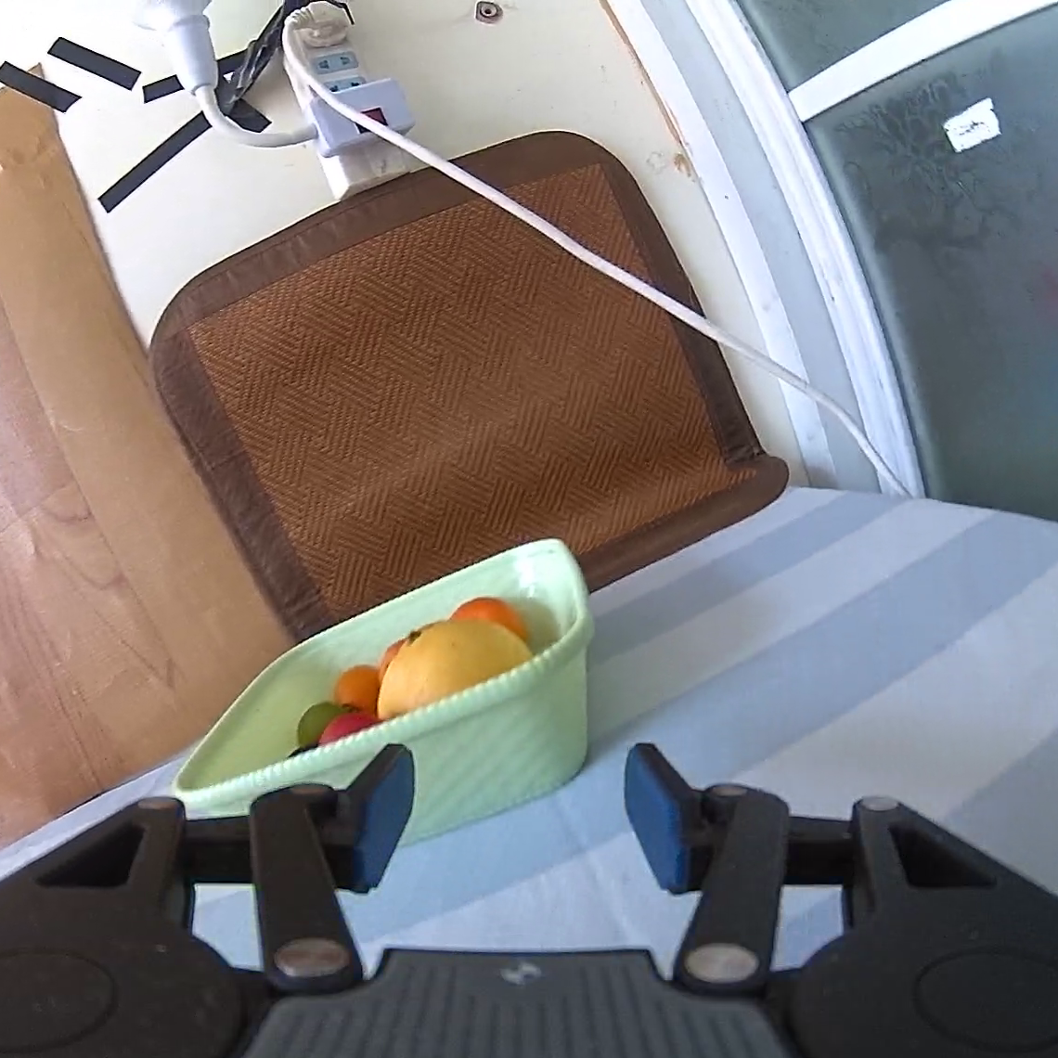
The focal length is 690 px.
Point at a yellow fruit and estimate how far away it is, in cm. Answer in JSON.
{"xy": [441, 659], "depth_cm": 23.8}
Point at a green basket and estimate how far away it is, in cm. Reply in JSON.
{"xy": [509, 739], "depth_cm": 21.5}
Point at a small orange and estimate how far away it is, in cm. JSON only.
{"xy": [358, 685], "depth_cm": 34.3}
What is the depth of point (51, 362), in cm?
39.6
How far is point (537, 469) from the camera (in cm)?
48.3
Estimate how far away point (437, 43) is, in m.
0.407
